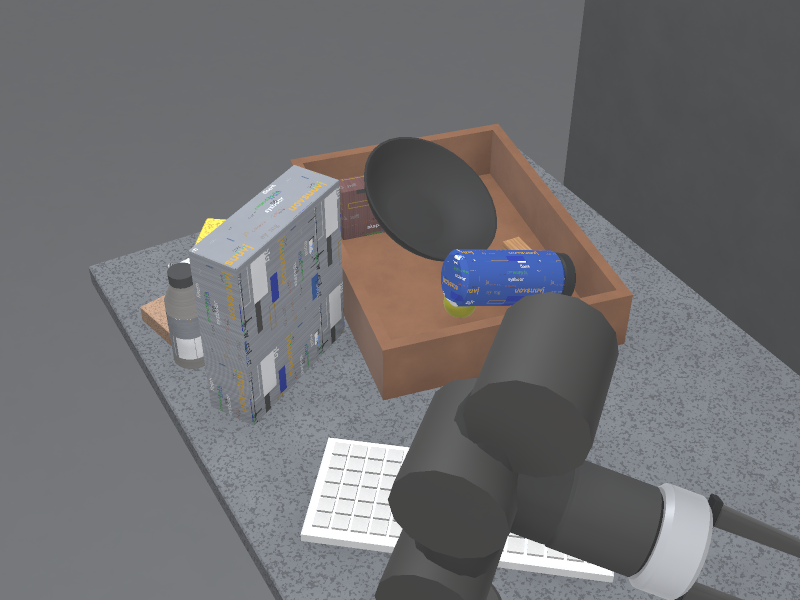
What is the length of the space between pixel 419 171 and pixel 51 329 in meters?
1.27

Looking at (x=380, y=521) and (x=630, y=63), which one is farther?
(x=630, y=63)

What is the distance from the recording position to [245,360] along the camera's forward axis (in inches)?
44.72

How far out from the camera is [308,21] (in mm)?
3575

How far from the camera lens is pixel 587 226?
1.49 meters

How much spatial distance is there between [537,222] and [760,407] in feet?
1.26

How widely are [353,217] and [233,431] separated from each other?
369mm

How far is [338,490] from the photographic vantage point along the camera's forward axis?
43.69 inches

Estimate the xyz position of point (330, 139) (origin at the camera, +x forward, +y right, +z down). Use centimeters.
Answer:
(301.4, -19.0, -43.9)

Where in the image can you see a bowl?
(428, 198)

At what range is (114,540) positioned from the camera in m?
1.96

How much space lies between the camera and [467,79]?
327.9cm

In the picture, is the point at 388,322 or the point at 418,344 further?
the point at 388,322

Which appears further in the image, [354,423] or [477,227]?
[477,227]

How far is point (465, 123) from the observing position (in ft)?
10.11

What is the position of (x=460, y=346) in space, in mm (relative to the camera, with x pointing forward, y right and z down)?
(1216, 67, 51)

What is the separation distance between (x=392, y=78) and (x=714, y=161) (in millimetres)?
1921

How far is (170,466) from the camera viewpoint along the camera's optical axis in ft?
6.88

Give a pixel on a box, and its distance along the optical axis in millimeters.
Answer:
(270, 292), 1132 millimeters
